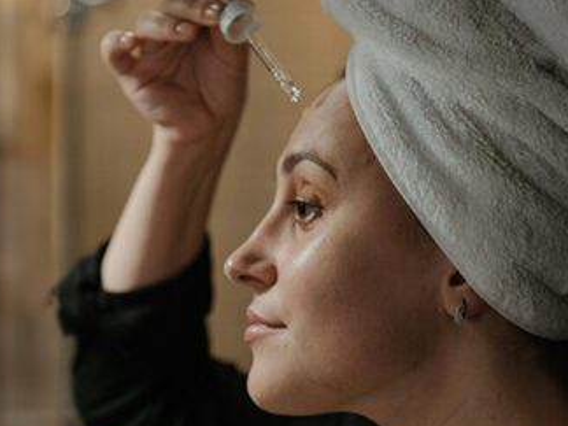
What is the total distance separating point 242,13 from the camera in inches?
42.0

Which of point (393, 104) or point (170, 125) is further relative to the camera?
point (170, 125)

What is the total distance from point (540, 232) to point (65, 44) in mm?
3340

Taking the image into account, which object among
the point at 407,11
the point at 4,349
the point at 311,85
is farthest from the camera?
the point at 4,349

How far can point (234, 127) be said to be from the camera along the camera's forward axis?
1229mm

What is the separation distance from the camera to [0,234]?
497 cm

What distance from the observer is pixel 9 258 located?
196 inches

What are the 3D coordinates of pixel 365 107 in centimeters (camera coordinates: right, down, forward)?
(4, -5, 101)

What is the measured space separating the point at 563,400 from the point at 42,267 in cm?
394

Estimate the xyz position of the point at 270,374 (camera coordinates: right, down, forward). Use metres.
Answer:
(-0.01, 0.08, 1.04)

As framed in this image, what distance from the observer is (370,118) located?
39.5 inches

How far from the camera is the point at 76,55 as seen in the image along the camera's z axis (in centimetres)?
436

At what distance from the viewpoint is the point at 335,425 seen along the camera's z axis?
1.30m

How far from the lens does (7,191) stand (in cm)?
499

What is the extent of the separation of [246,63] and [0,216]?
3844 mm

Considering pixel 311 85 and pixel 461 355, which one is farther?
pixel 311 85

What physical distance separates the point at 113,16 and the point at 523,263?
348 centimetres

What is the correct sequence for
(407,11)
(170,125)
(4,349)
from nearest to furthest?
(407,11), (170,125), (4,349)

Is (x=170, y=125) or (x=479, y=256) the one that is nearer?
(x=479, y=256)

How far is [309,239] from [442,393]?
11 centimetres

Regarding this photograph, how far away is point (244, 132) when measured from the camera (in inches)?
148

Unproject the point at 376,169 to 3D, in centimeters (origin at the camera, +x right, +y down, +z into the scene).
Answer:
(5, -2, 104)

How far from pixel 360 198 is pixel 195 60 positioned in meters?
0.19
